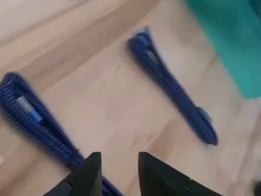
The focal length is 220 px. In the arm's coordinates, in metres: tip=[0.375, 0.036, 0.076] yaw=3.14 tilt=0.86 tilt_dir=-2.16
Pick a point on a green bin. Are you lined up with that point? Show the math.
Green bin: pixel (253, 41)
Spot straight below the gripper: (59, 178)
Offset right in the image ≈ 0.247 m
Offset up in the image ≈ 0.193 m
Image right, in the arm's axes = (cos(yaw), sin(yaw)) = (cos(3.14), sin(3.14)) = (-1.000, 0.002)
Image up, in the arm's axes = (-sin(yaw), cos(yaw)) = (-0.002, -1.000)
Move = offset right * image right + offset up * image up = 0.247 * (-1.000, 0.002) + 0.193 * (-0.002, -1.000) = (-0.247, -0.193) m
New position = tip + move = (0.375, 0.036) + (-0.247, -0.193) = (0.128, -0.157) m
Length of the move = sqrt((-0.247)^2 + (-0.193)^2) = 0.313 m
Lined up (within 0.02 m)? 0.313 >= 0.02, so no
